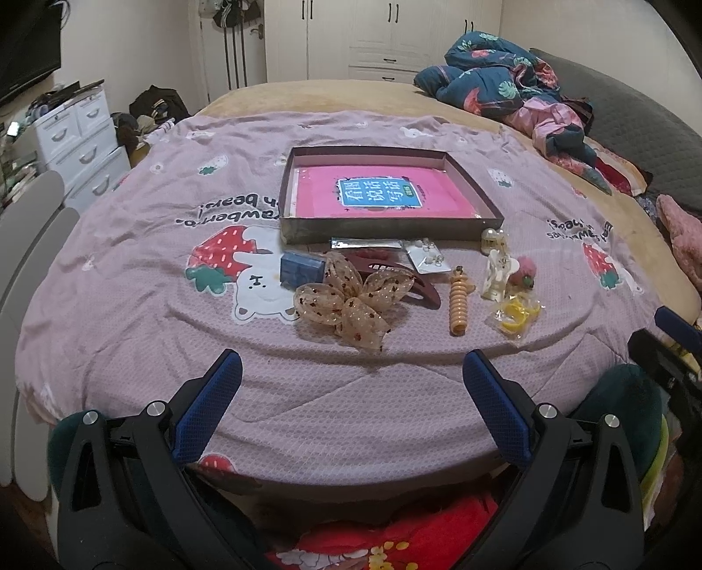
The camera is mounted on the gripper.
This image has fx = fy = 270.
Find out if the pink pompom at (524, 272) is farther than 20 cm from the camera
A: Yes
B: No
A
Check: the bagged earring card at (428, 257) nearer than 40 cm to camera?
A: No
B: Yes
B
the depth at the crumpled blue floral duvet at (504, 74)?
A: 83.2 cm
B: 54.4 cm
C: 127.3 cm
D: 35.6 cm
A
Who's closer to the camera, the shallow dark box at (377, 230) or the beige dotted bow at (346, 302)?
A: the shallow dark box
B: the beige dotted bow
B
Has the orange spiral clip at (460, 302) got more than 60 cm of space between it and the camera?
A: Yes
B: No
B
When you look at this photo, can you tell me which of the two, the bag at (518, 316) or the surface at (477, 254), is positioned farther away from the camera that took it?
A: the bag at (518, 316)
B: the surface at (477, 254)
B
